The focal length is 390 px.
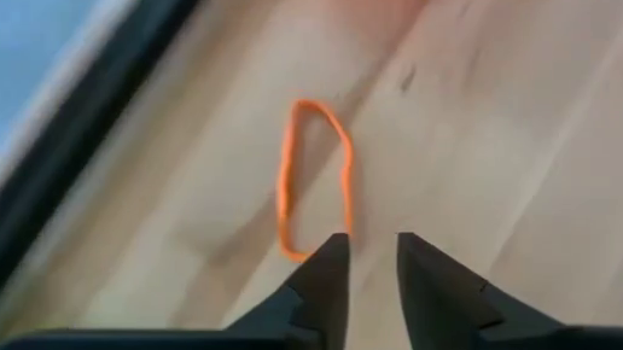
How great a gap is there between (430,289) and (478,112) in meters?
0.128

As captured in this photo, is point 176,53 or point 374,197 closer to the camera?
point 374,197

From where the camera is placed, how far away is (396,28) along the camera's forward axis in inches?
7.42

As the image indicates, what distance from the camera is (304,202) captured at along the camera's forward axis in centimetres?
18.2

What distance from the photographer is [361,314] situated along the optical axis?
0.172 metres

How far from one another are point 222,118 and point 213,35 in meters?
0.043

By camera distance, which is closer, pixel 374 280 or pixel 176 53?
pixel 374 280

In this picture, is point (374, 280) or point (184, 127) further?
point (184, 127)

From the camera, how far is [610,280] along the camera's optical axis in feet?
0.527

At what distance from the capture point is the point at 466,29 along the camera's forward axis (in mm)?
184

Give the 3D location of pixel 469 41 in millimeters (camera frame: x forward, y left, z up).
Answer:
(183, -76, 64)

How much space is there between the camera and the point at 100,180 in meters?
0.195

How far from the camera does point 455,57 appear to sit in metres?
0.183

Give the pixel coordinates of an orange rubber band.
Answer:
(313, 178)

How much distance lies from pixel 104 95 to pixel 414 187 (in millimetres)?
146

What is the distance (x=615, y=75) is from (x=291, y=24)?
156mm

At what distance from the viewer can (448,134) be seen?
17.8 cm

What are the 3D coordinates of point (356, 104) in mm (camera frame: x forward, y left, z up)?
(186, -22, 33)
